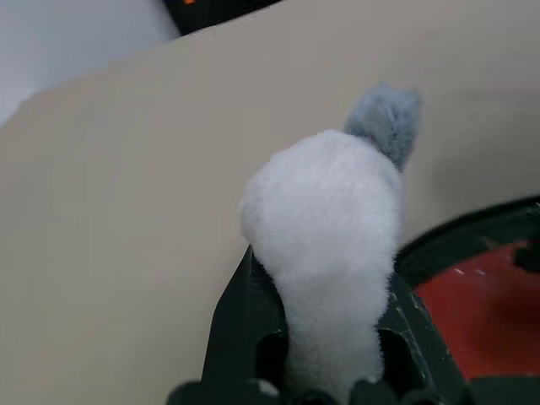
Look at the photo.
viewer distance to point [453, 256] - 15.3 cm.
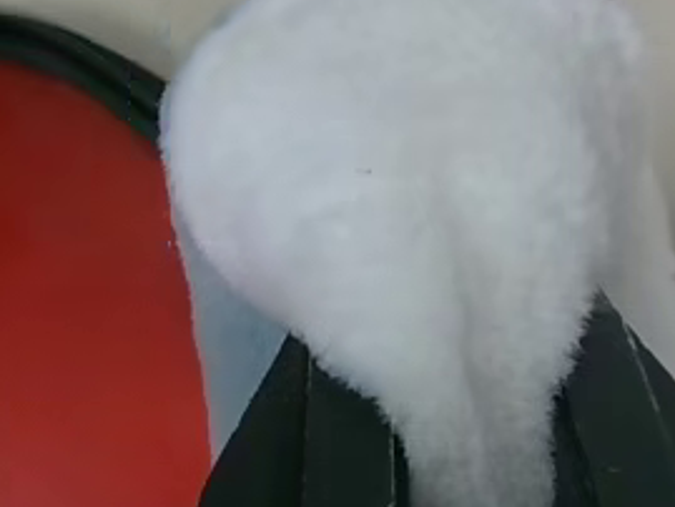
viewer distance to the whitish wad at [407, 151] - 7.3 cm.
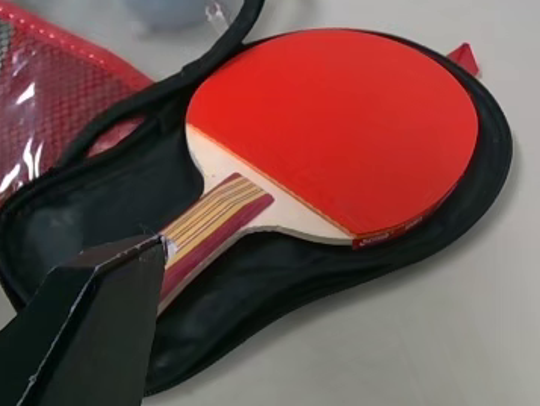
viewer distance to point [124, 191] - 27.7 cm.
